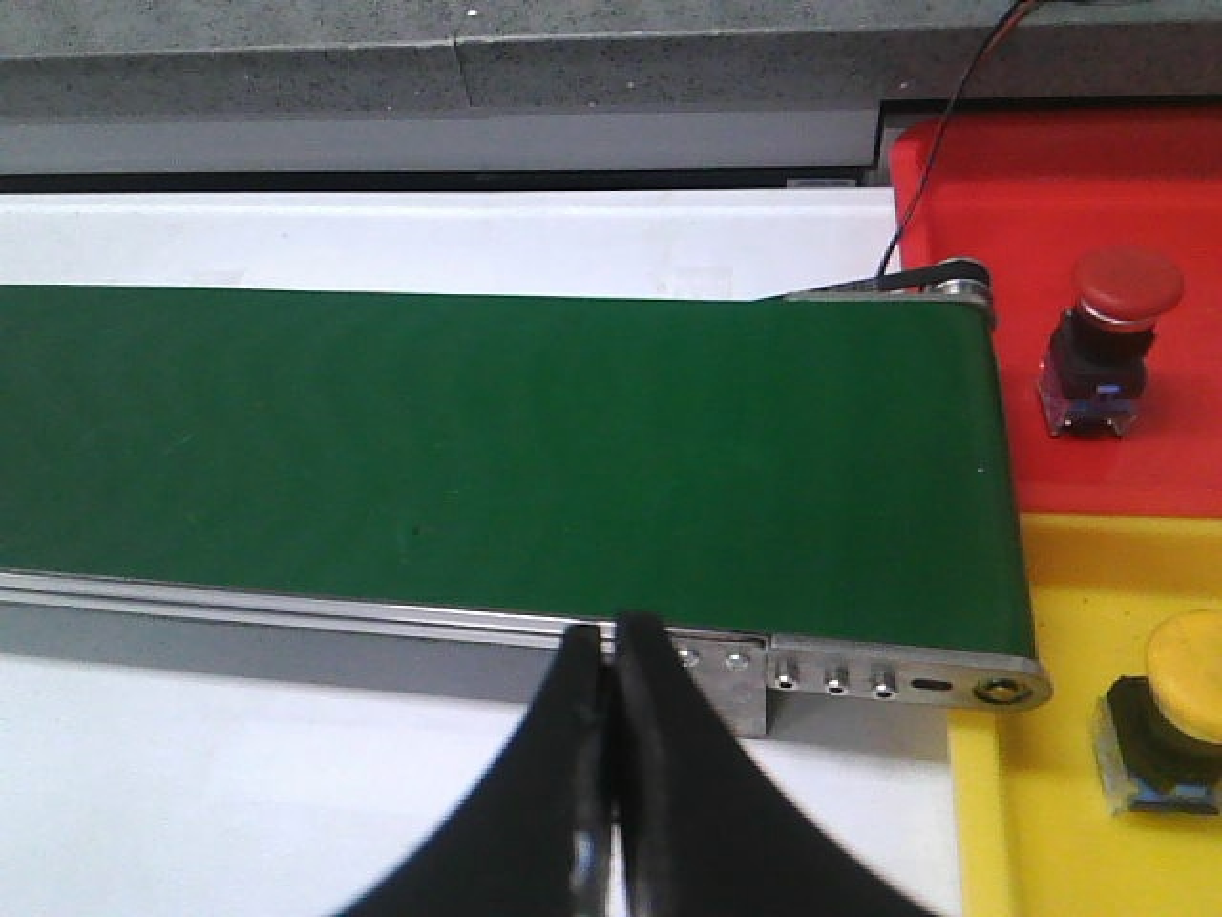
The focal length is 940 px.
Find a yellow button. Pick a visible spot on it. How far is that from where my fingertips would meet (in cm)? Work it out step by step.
Where the fingertips would meet: pixel (629, 694), depth ~ 11.7 cm
Yellow button: pixel (1192, 679), depth ~ 25.5 cm
Ahead = object depth - fingertip depth = 25.5 - 11.7 = 13.8 cm
Right of the fingertips ~ 15.5 cm
Down from the fingertips ~ 3.3 cm
Straight-line distance = sqrt(ahead**2 + right**2 + down**2) = sqrt(13.8**2 + 15.5**2 + 3.3**2) = 21.0 cm
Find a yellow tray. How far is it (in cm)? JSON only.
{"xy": [1072, 633], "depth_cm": 34.6}
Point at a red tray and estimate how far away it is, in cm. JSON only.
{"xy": [1072, 209], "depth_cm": 49.4}
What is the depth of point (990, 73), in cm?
46.1
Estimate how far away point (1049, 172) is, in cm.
50.2
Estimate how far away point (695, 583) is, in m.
0.299
